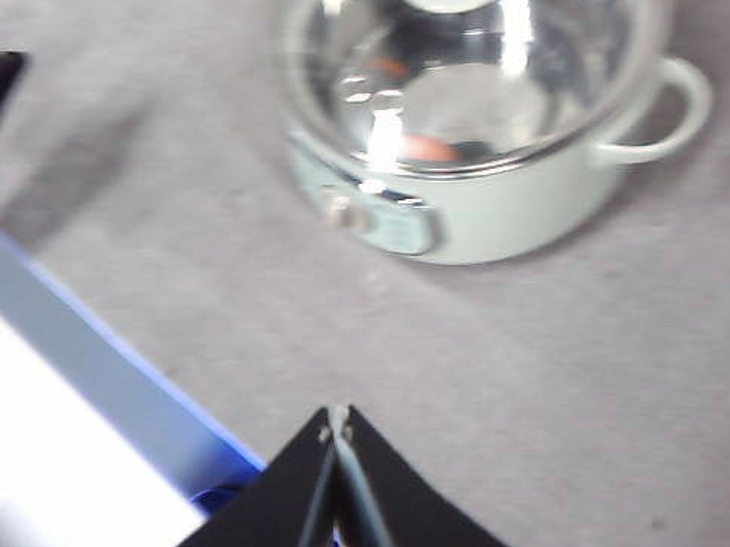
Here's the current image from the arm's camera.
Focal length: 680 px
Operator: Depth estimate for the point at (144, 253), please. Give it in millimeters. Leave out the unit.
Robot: 553
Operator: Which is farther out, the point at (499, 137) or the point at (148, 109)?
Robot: point at (148, 109)
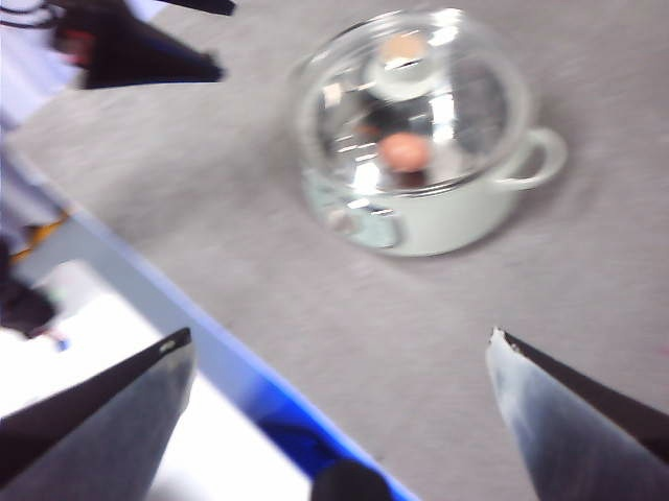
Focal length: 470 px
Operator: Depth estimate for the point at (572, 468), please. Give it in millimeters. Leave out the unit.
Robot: 94
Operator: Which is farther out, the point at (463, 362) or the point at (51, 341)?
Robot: point at (51, 341)
